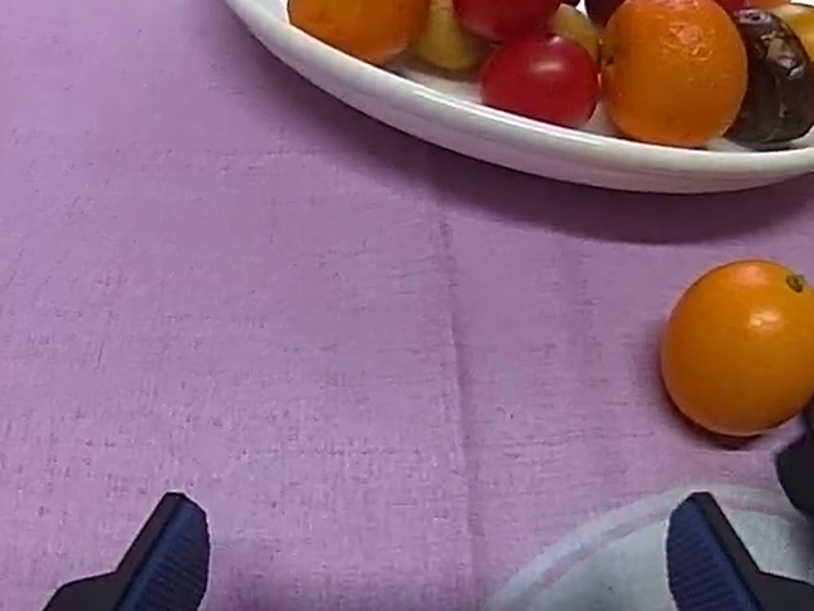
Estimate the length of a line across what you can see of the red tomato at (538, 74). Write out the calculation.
Real span ≈ 3.0 cm
Endpoints: (486, 60), (599, 91)
Apparent span = √((599 - 486)² + (91 - 60)²) = 117 px
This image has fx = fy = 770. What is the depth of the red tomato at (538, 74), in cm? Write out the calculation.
Distance from the camera = focal length · real span / apparent span = 770 · 3.0 / 117 = 19.7 cm
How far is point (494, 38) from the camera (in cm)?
19.9
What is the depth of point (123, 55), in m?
0.223
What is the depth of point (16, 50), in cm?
22.0
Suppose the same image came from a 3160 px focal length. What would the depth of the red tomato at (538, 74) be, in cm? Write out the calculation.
Distance from the camera = focal length · real span / apparent span = 3160 · 3.0 / 117 = 81.0 cm
